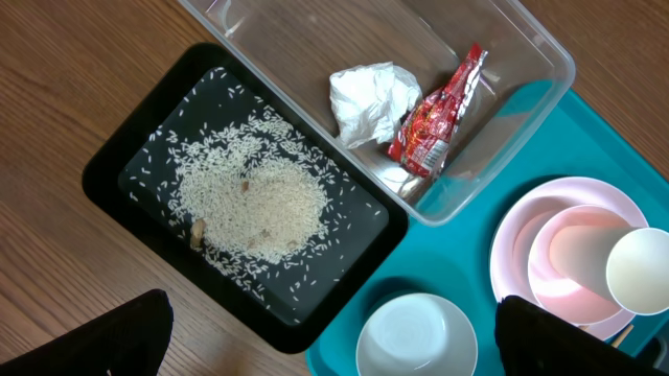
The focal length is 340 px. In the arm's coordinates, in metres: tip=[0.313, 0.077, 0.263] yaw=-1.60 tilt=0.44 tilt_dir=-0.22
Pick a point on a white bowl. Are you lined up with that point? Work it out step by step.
White bowl: pixel (416, 341)
Where the gripper would land: (312, 214)
Error right in the image ≈ 0.115 m
Error up in the image ≈ -0.139 m
Image right, in the arm's axes = (cos(yaw), sin(yaw)) = (cos(-1.60), sin(-1.60)) = (-0.029, -1.000)
Image up, in the arm's axes = (-sin(yaw), cos(yaw)) = (1.000, -0.029)
Move = error right × image right + error up × image up = 0.115 × (-0.029, -1.000) + (-0.139) × (1.000, -0.029) = (-0.142, -0.111) m
New position = tip + move = (0.313, 0.077) + (-0.142, -0.111) = (0.171, -0.034) m
Length of the move = √((-0.142)² + (-0.111)²) = 0.180 m
Lined up (within 0.02 m)? 0.180 ≥ 0.02, so no
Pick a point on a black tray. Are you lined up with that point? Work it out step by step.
Black tray: pixel (289, 333)
Where the gripper would land: (312, 214)
Error right in the image ≈ -0.024 m
Error up in the image ≈ -0.127 m
Image right, in the arm's axes = (cos(yaw), sin(yaw)) = (cos(-1.60), sin(-1.60)) = (-0.029, -1.000)
Image up, in the arm's axes = (-sin(yaw), cos(yaw)) = (1.000, -0.029)
Move = error right × image right + error up × image up = -0.024 × (-0.029, -1.000) + (-0.127) × (1.000, -0.029) = (-0.126, 0.028) m
New position = tip + move = (0.313, 0.077) + (-0.126, 0.028) = (0.187, 0.105) m
Length of the move = √((-0.126)² + 0.028²) = 0.129 m
Lined up (within 0.02 m)? 0.129 ≥ 0.02, so no
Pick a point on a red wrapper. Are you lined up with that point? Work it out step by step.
Red wrapper: pixel (419, 147)
Where the gripper would land: (312, 214)
Error right in the image ≈ 0.108 m
Error up in the image ≈ 0.070 m
Image right, in the arm's axes = (cos(yaw), sin(yaw)) = (cos(-1.60), sin(-1.60)) = (-0.029, -1.000)
Image up, in the arm's axes = (-sin(yaw), cos(yaw)) = (1.000, -0.029)
Move = error right × image right + error up × image up = 0.108 × (-0.029, -1.000) + 0.070 × (1.000, -0.029) = (0.067, -0.110) m
New position = tip + move = (0.313, 0.077) + (0.067, -0.110) = (0.380, -0.033) m
Length of the move = √(0.067² + (-0.110)²) = 0.129 m
Lined up (within 0.02 m)? 0.129 ≥ 0.02, so no
